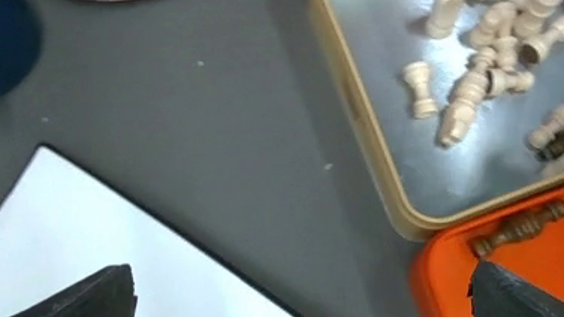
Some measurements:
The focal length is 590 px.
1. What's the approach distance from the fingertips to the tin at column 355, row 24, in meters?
0.243 m
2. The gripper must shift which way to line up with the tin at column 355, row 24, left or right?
right
